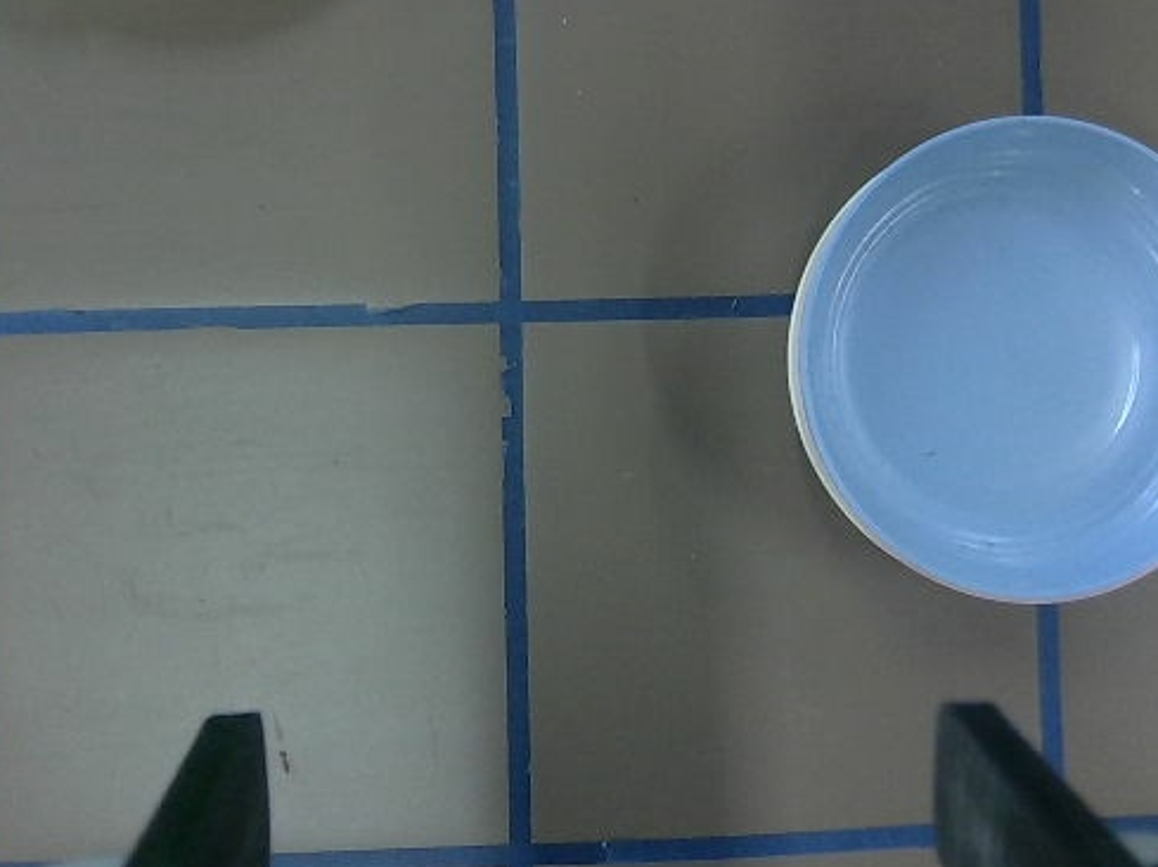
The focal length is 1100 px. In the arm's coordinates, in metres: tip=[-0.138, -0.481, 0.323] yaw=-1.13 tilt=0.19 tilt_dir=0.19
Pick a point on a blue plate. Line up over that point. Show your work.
Blue plate: pixel (1026, 358)
Where the gripper would land: (508, 521)
Error right in the image ≈ 0.235 m
Error up in the image ≈ 0.068 m
Image right, in the arm's axes = (cos(yaw), sin(yaw)) = (cos(-1.13), sin(-1.13)) = (0.427, -0.904)
Image up, in the arm's axes = (-sin(yaw), cos(yaw)) = (0.904, 0.427)
Move = error right * image right + error up * image up = 0.235 * (0.427, -0.904) + 0.068 * (0.904, 0.427) = (0.162, -0.183) m
Target = tip + move = (-0.138, -0.481) + (0.162, -0.183) = (0.024, -0.664) m
Distance to move = sqrt(0.162^2 + (-0.183)^2) = 0.244 m
Lined up to begin with (within 0.02 m)? 0.244 >= 0.02, so no
